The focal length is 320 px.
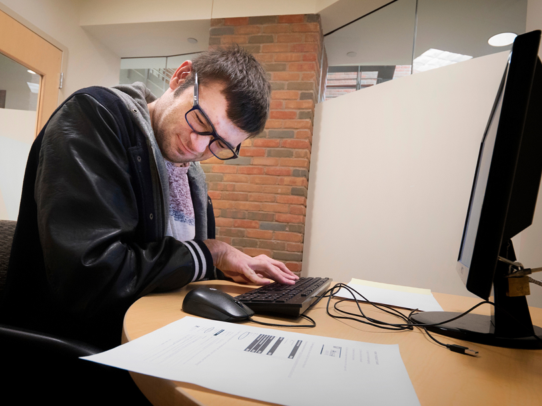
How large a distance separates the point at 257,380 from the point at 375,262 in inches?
88.9

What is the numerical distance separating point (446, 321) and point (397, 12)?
2.87 m

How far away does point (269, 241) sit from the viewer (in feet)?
9.13

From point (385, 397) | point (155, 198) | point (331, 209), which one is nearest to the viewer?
point (385, 397)

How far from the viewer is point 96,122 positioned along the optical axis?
2.56 ft

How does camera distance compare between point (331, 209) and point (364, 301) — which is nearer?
point (364, 301)

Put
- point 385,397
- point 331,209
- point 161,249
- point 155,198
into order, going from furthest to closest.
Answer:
point 331,209 → point 155,198 → point 161,249 → point 385,397

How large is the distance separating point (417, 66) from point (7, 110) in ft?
11.1

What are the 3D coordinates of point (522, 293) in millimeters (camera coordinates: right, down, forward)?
(438, 157, 560)

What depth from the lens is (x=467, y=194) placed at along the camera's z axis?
2.14 metres

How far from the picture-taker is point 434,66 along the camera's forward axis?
2.38 meters

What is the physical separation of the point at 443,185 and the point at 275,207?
1.29 metres

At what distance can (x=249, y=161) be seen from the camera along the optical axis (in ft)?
9.40

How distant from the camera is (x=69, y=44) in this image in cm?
339

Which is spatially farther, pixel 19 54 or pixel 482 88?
pixel 19 54

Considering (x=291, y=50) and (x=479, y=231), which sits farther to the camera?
(x=291, y=50)

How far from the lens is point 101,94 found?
0.86 meters

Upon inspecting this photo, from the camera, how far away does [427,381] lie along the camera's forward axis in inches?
15.7

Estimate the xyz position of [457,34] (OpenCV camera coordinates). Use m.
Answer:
(1.37, -1.23, 2.36)

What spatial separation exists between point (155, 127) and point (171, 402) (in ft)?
3.07

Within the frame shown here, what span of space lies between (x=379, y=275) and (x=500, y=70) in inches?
62.0

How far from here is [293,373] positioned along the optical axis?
370 mm

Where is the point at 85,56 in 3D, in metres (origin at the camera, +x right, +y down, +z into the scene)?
(-2.04, -1.61, 3.59)
